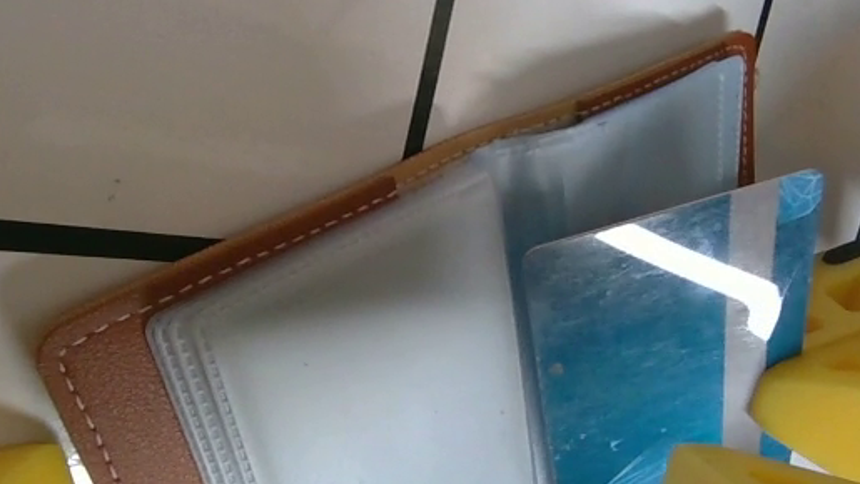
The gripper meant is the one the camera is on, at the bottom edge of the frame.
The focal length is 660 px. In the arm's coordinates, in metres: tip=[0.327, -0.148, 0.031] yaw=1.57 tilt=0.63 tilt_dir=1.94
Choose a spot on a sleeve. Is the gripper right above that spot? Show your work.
Sleeve: pixel (359, 379)
Where the gripper would land: (314, 430)
Offset right in the image ≈ 0.009 m
Offset up in the image ≈ 0.006 m
Image right, in the arm's axes = (cos(yaw), sin(yaw)) = (cos(1.57), sin(1.57)) = (0.001, 1.000)
Image up, in the arm's axes = (-sin(yaw), cos(yaw)) = (-1.000, 0.001)
Move = offset right * image right + offset up * image up = 0.009 * (0.001, 1.000) + 0.006 * (-1.000, 0.001) = (-0.006, 0.009) m
Goal = tip + move = (0.327, -0.148) + (-0.006, 0.009) = (0.321, -0.139) m
Length of the move = sqrt((-0.006)^2 + 0.009^2) = 0.011 m
Lined up (within 0.02 m)? 0.011 < 0.02, so yes
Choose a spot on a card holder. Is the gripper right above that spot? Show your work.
Card holder: pixel (117, 414)
Where the gripper would land: (314, 430)
Offset right in the image ≈ -0.028 m
Offset up in the image ≈ 0.009 m
Image right, in the arm's axes = (cos(yaw), sin(yaw)) = (cos(1.57), sin(1.57)) = (0.001, 1.000)
Image up, in the arm's axes = (-sin(yaw), cos(yaw)) = (-1.000, 0.001)
Move = offset right * image right + offset up * image up = -0.028 * (0.001, 1.000) + 0.009 * (-1.000, 0.001) = (-0.009, -0.028) m
Goal = tip + move = (0.327, -0.148) + (-0.009, -0.028) = (0.318, -0.176) m
Length of the move = sqrt((-0.009)^2 + (-0.028)^2) = 0.029 m
Lined up (within 0.02 m)? 0.029 >= 0.02, so no
